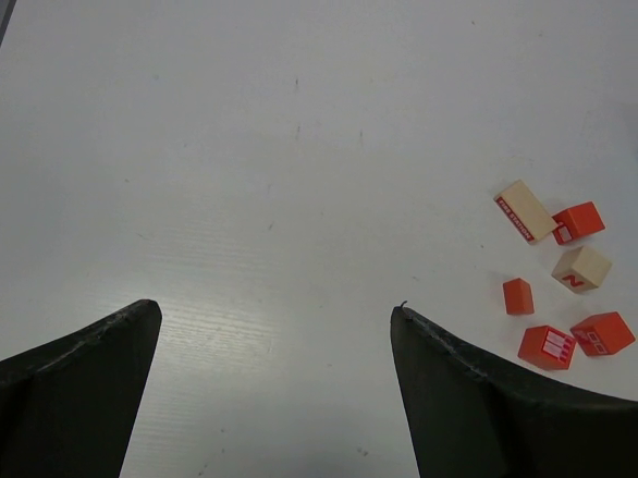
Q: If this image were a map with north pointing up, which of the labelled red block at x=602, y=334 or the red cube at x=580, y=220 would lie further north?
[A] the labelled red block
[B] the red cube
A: B
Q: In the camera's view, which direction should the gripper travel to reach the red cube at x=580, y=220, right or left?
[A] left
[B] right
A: B
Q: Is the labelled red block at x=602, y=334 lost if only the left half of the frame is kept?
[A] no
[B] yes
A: B
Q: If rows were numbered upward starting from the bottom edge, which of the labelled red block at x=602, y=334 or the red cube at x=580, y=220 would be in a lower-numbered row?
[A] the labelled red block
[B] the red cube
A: A
